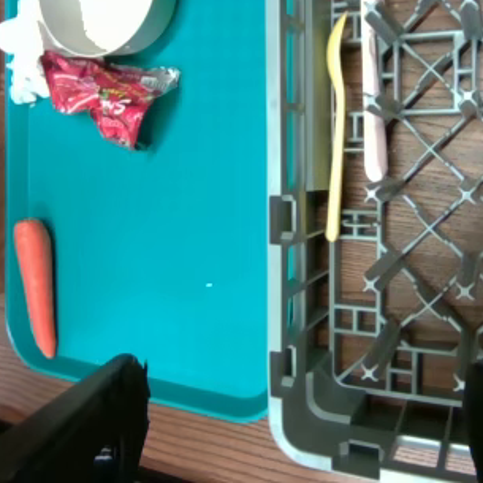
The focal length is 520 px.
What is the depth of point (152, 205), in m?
0.45
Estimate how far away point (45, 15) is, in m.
0.42
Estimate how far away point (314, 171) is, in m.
0.34
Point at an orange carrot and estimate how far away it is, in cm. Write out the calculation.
Pixel: (32, 243)
Edges: (30, 219), (42, 351)
Apparent span = √((42 − 30)² + (351 − 219)²) = 133 px
Physical span ≈ 12.8 cm
Depth = focal length × physical span / apparent span = 520 × 12.8 / 133 = 50.0 cm
